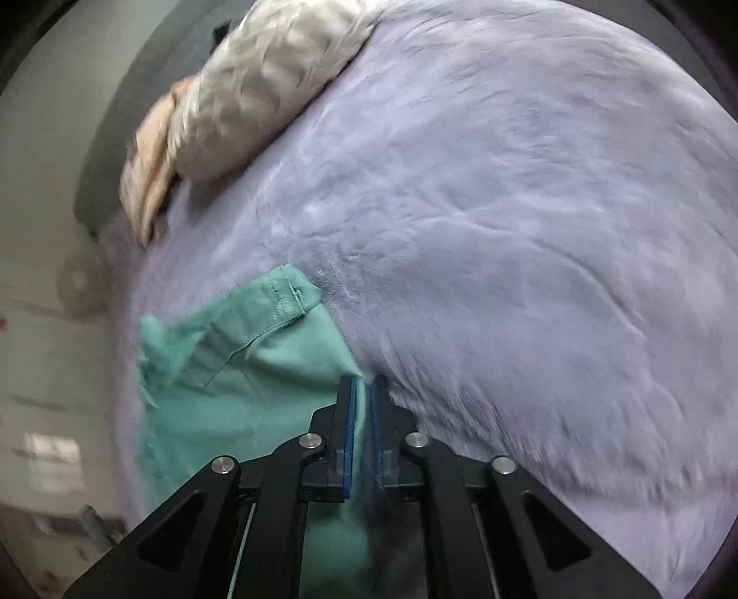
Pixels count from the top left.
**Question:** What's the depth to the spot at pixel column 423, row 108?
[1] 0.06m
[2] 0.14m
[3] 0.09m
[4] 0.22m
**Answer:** [2] 0.14m

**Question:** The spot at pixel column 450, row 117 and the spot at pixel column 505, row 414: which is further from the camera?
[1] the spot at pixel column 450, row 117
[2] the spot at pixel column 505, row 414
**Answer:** [1] the spot at pixel column 450, row 117

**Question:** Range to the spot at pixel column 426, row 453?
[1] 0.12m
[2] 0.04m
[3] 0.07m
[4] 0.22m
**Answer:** [3] 0.07m

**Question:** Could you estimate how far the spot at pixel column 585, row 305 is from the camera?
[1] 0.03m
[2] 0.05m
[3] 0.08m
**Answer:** [3] 0.08m

